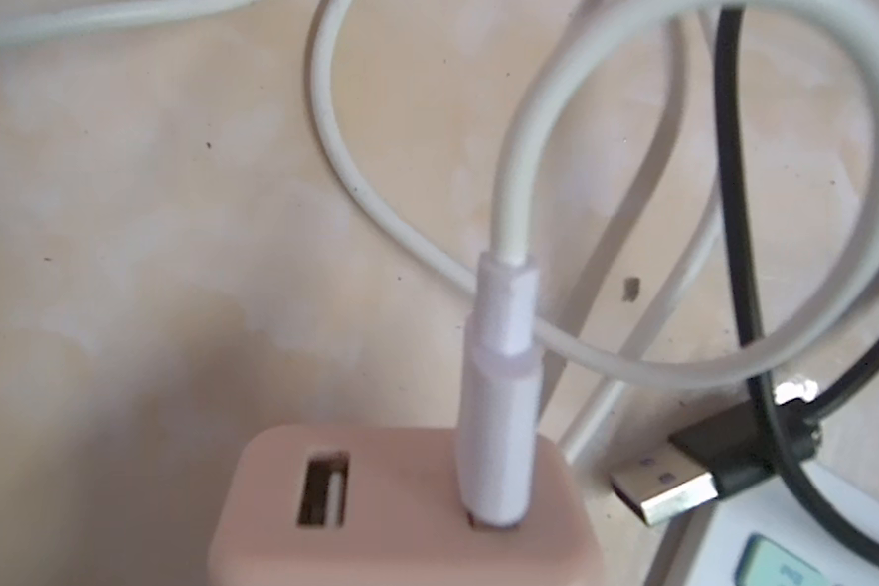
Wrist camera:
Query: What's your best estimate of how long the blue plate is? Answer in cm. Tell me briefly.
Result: I don't see any blue plate in this image.
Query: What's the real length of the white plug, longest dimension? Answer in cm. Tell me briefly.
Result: close to 2.4 centimetres
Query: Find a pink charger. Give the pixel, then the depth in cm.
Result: column 397, row 552, 6.1 centimetres
